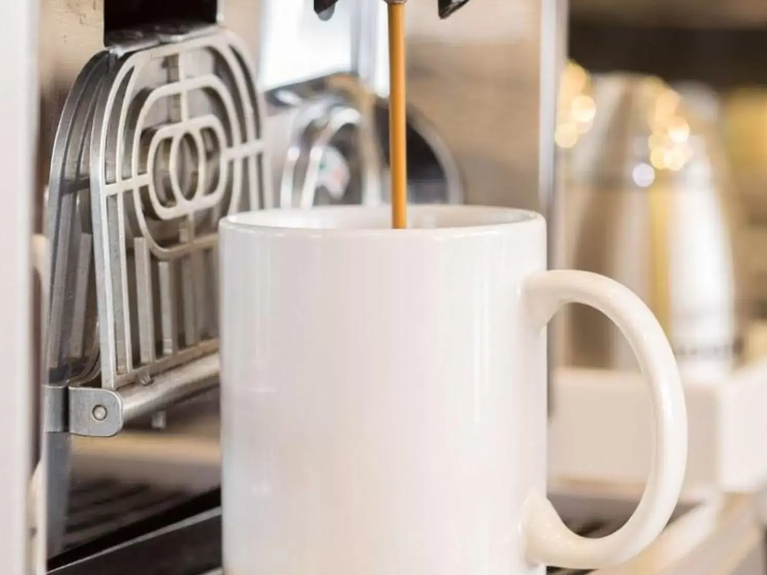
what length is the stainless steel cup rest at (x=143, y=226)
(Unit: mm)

Roughly 108 mm.

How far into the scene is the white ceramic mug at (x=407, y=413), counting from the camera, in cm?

Roughly 89.1 cm.

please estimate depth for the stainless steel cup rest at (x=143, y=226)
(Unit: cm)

Roughly 94.0 cm.

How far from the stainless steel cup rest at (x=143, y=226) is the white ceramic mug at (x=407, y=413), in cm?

Roughly 9.8 cm.

